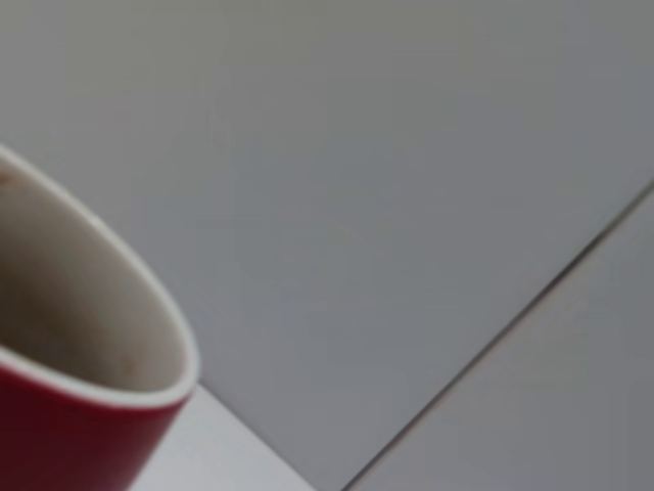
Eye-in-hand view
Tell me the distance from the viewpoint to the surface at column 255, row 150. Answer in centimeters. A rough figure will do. 37 centimetres.
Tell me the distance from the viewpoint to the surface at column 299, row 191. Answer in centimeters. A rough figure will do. 37 centimetres.
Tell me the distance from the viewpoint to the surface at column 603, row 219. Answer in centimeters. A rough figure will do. 35 centimetres.
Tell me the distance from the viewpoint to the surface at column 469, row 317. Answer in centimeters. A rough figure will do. 37 centimetres.
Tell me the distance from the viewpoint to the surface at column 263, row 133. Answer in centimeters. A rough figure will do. 37 centimetres.
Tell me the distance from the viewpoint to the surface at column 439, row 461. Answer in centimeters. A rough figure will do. 38 centimetres.
